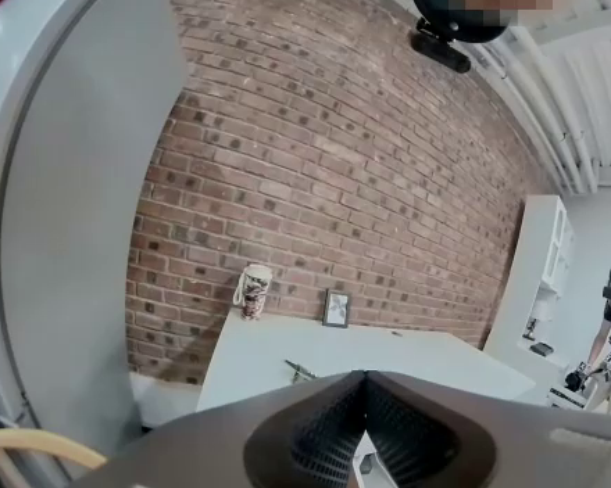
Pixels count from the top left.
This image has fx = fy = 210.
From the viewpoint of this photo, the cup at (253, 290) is 66.5 cm away.
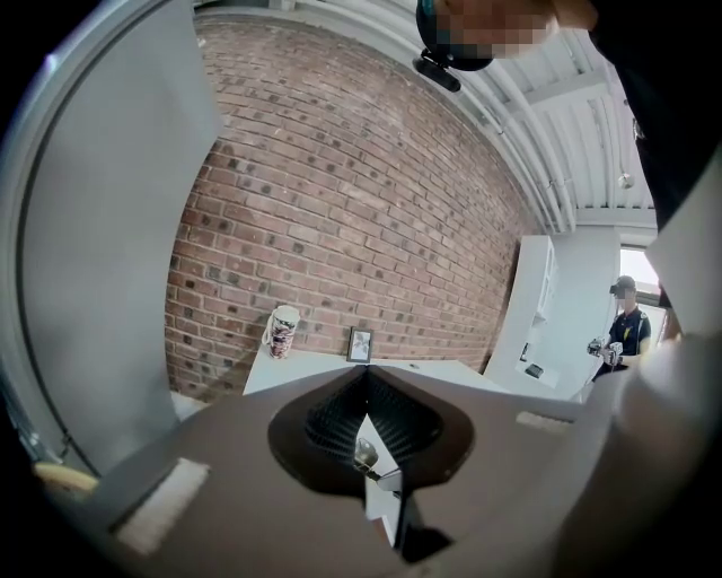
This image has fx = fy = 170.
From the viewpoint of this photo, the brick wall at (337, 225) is 63.3 cm away.
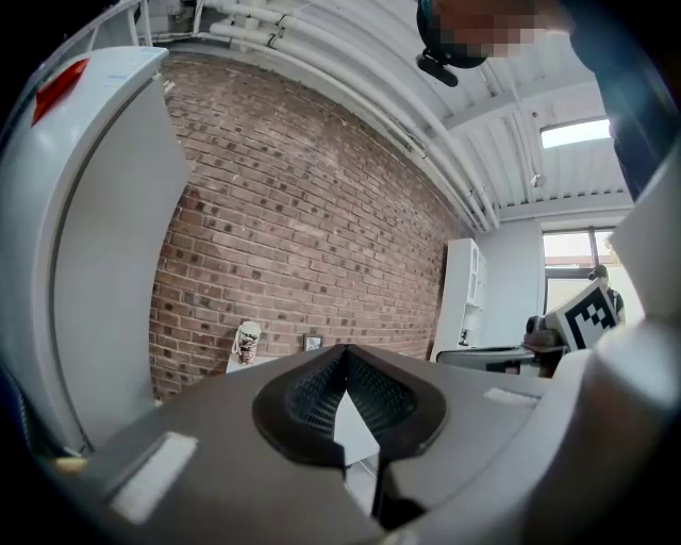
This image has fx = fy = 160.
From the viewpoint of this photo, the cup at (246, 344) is 55.7 cm away.
